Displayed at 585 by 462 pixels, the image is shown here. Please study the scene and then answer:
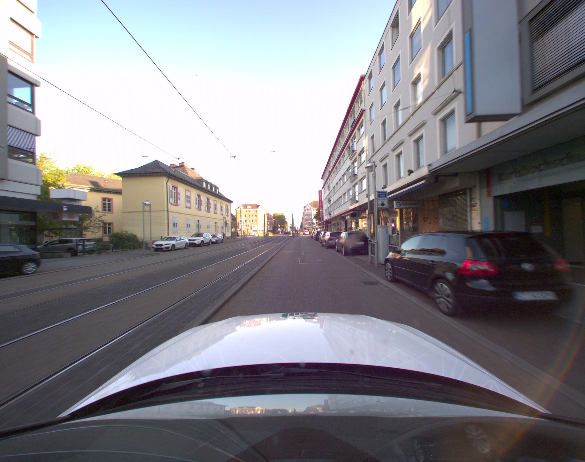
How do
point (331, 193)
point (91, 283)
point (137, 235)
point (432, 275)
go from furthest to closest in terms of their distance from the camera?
1. point (331, 193)
2. point (137, 235)
3. point (91, 283)
4. point (432, 275)

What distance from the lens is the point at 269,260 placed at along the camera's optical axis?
1153 centimetres

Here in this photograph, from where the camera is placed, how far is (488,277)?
3.28 m

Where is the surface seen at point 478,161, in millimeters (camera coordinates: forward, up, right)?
(6815, 2095, 5662)

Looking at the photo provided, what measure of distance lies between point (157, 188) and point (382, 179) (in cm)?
2570

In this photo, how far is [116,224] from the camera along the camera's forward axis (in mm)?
37207

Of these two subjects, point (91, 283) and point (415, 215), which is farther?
point (415, 215)

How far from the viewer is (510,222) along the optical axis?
7.34 meters

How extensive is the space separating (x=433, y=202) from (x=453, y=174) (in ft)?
16.5

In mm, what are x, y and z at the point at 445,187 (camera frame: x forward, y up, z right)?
(8767, 1660, 5958)

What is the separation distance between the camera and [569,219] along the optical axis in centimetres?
752

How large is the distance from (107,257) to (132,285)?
13.6 m

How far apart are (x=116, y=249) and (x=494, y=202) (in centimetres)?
2705

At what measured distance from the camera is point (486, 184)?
7554 millimetres

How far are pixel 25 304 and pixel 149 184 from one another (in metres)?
26.1

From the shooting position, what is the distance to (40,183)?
14.1m

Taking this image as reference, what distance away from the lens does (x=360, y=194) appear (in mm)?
23512

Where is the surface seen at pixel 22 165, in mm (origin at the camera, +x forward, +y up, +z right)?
(13258, 3842, -16624)

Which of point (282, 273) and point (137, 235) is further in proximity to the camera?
point (137, 235)

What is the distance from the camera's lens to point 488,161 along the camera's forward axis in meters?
6.78

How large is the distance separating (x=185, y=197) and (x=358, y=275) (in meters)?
30.8

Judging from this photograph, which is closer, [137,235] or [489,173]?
[489,173]

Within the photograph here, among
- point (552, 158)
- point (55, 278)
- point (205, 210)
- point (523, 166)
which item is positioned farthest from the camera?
point (205, 210)
